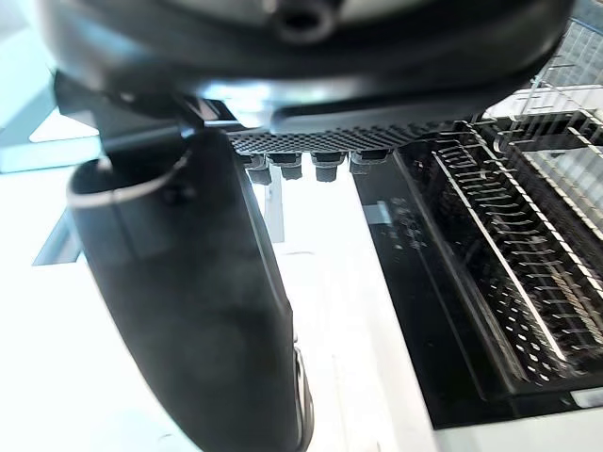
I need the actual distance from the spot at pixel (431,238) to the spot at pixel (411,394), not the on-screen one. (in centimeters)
23.9
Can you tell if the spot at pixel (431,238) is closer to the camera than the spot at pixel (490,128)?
Yep.
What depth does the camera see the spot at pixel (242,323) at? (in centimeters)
6.1
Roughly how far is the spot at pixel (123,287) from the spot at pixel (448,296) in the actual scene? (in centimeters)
40.5
